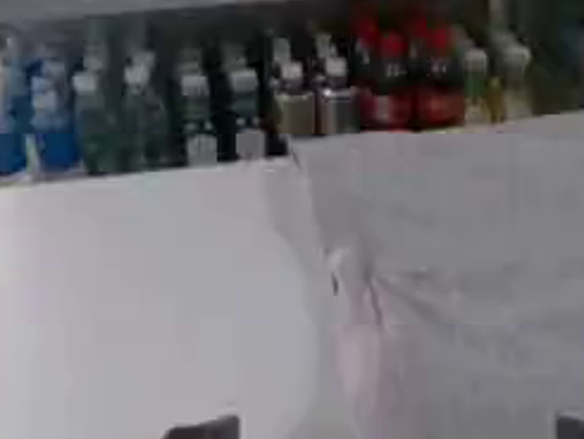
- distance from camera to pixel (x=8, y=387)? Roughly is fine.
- 11 inches
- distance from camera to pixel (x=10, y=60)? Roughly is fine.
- 52 inches
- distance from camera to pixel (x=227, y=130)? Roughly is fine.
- 49 inches
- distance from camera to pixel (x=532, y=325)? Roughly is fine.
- 11 inches
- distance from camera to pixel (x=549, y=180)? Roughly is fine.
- 15 inches
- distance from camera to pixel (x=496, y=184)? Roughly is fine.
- 15 inches
